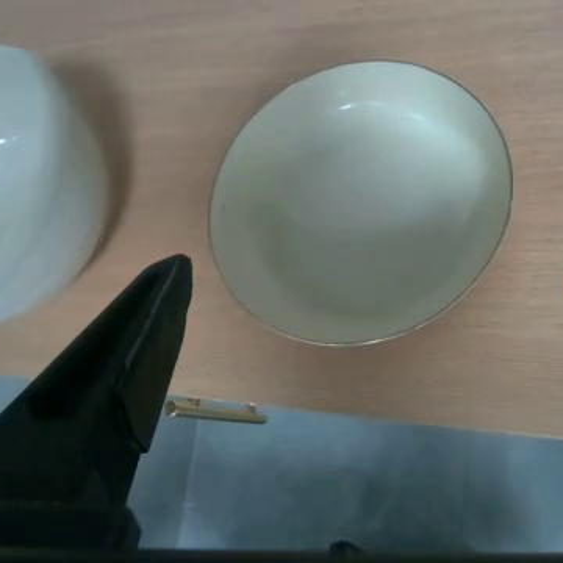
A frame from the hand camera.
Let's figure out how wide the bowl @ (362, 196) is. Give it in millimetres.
The real width of the bowl @ (362, 196) is roughly 153 millimetres.
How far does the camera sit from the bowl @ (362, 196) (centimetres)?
The z-distance from the camera to the bowl @ (362, 196) is 28.9 centimetres.
